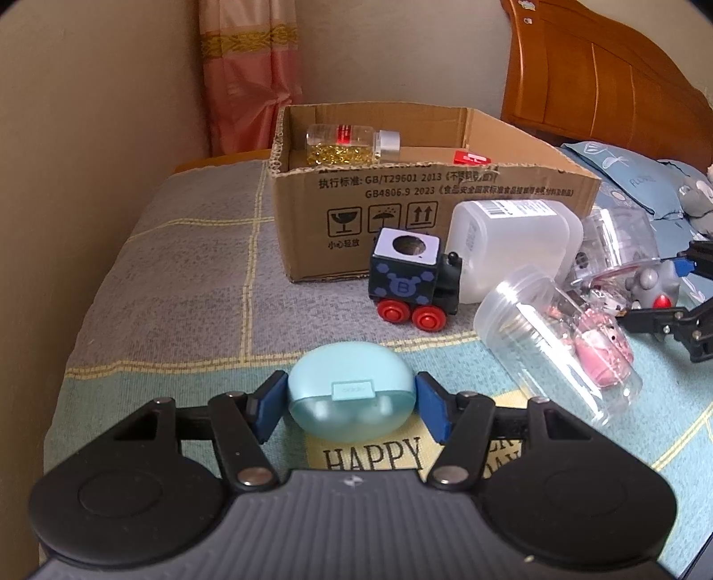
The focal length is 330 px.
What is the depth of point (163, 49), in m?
0.383
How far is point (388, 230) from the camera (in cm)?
17.7
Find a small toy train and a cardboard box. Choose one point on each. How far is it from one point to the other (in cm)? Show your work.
Small toy train: at (414, 283), depth ≈ 16.8 cm
Cardboard box: at (330, 212), depth ≈ 18.3 cm
Difference in the image plane ≈ 6.0 cm
Depth difference = 18.3 - 16.8 = 1.5 cm
Distance = √(difference in the image plane² + depth difference²) = √(6.0² + 1.5²) = 6.2 cm
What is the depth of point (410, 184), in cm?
18.0
